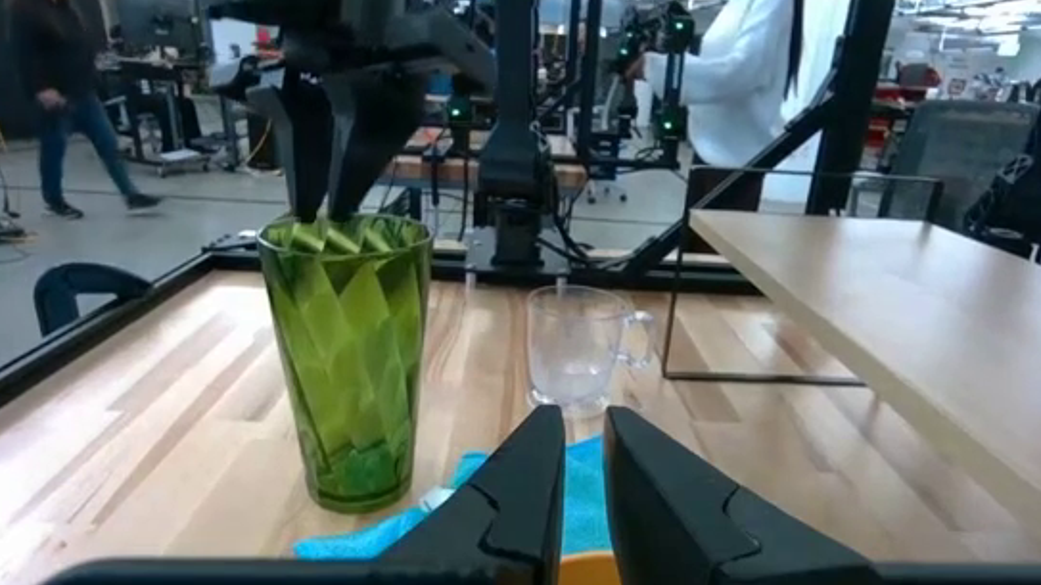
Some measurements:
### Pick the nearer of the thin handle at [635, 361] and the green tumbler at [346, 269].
the green tumbler

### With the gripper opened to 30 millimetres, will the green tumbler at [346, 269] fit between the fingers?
no

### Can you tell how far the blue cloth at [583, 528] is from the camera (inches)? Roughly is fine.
13 inches

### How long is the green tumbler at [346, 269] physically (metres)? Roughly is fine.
0.17 metres

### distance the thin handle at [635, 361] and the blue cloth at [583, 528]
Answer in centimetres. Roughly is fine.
25 centimetres

